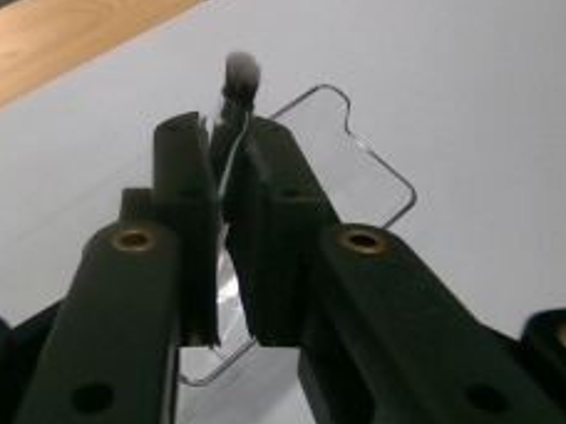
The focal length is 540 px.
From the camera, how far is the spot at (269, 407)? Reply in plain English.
Close to 0.261 metres.

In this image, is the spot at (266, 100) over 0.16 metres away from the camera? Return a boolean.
true

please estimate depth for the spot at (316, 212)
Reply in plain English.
About 0.091 metres from the camera.

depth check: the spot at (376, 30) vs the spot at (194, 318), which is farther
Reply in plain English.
The spot at (376, 30), by depth.

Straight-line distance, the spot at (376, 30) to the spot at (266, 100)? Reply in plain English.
Roughly 0.113 metres in a straight line.

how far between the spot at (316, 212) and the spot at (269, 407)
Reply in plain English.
0.195 metres or so.

